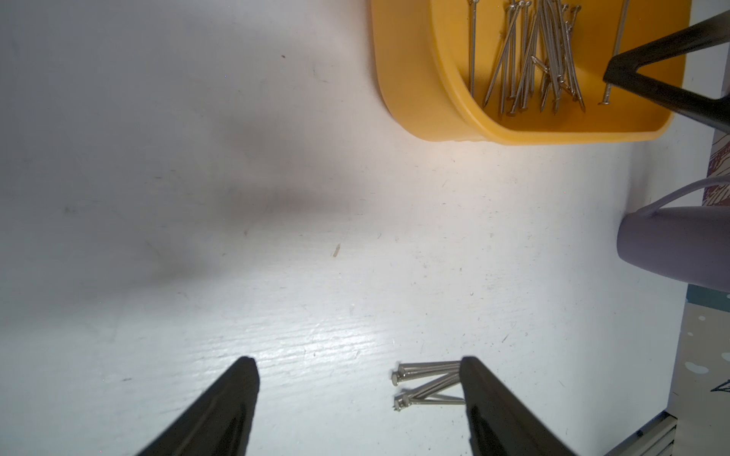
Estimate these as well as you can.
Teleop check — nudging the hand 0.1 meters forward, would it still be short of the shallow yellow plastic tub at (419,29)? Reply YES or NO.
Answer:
NO.
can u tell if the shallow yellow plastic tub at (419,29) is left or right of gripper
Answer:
Right.
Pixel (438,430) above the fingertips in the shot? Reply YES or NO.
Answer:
NO.
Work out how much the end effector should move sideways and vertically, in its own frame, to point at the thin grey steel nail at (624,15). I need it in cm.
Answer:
Right: 20.4 centimeters; up: 13.4 centimeters.
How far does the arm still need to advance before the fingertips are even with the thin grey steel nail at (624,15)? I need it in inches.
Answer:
7.1 inches.
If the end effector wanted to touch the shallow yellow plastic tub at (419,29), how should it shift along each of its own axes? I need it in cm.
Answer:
Right: 2.3 centimeters; up: 10.6 centimeters; forward: 5.9 centimeters.
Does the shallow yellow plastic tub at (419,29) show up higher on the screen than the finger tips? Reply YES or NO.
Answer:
YES.
